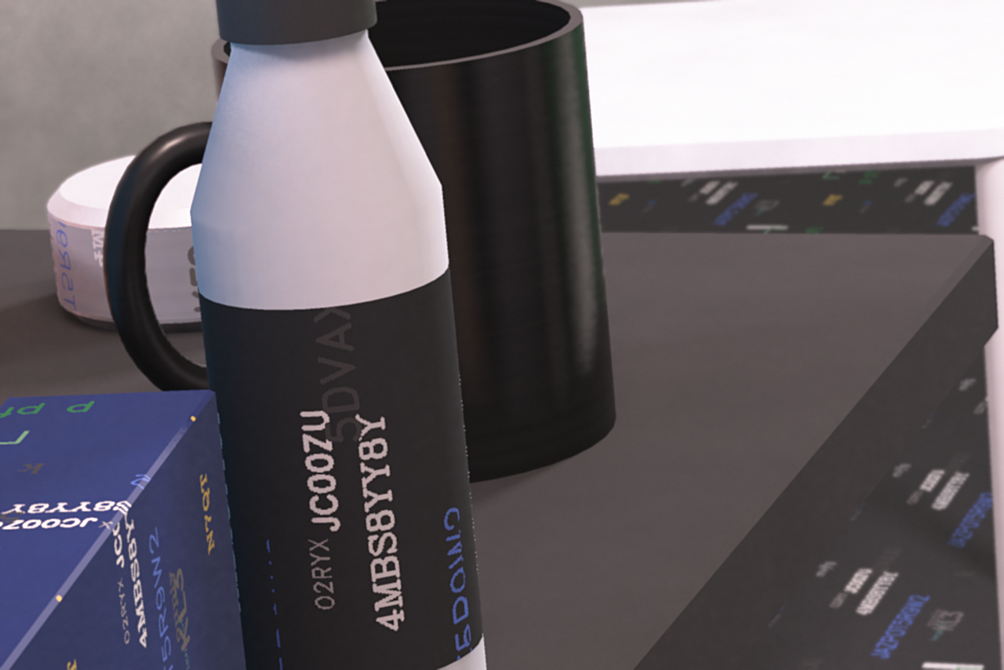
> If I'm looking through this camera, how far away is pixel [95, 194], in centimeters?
105.9 cm
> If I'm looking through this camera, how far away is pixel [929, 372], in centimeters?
100.3 cm
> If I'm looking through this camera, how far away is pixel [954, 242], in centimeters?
106.5 cm
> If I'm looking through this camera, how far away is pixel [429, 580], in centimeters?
73.0 cm
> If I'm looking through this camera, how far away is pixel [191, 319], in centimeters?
103.8 cm
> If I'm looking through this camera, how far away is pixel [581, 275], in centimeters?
90.2 cm
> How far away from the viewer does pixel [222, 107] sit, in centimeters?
71.7 cm
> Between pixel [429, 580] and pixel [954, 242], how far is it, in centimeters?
37.1 cm
